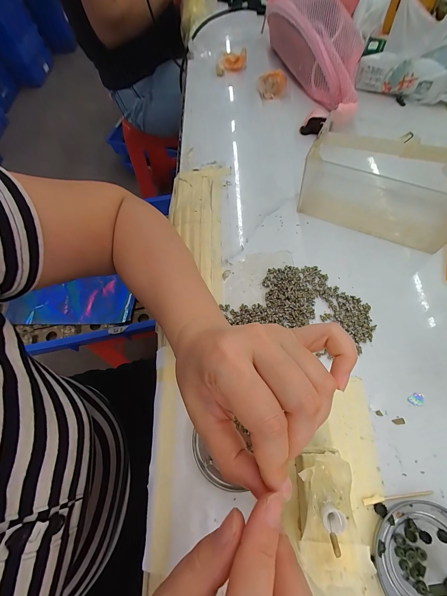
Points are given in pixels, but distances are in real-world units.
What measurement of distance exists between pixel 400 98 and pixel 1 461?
0.667 meters

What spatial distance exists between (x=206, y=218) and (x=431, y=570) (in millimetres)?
400

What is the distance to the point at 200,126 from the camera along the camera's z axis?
47.6 cm

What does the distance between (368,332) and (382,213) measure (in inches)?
6.72

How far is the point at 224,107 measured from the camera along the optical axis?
0.479 meters

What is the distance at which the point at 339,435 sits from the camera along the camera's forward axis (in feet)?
0.671

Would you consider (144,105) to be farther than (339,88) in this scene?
Yes

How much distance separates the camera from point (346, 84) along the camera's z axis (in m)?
0.392

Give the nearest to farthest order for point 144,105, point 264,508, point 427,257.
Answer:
point 264,508 → point 427,257 → point 144,105

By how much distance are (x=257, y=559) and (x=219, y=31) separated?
2.549 feet

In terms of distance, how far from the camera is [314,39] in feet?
1.347

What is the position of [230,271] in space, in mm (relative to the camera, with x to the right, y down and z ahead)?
(12, -27, 304)

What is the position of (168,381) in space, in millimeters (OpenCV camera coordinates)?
(-54, 88, 250)

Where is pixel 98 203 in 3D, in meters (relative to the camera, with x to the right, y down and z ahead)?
(-0.125, -0.093, 0.283)

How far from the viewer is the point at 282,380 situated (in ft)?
0.373

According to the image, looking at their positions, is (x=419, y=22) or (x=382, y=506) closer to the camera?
(x=382, y=506)

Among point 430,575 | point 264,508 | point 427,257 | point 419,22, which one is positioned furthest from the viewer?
point 419,22

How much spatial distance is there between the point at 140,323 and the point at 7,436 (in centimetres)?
37.1

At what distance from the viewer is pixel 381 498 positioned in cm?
17.7

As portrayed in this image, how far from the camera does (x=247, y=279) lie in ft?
0.968

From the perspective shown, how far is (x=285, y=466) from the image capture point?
11.0 cm

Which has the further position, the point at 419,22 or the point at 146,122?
the point at 146,122

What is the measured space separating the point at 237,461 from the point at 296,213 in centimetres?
30.1
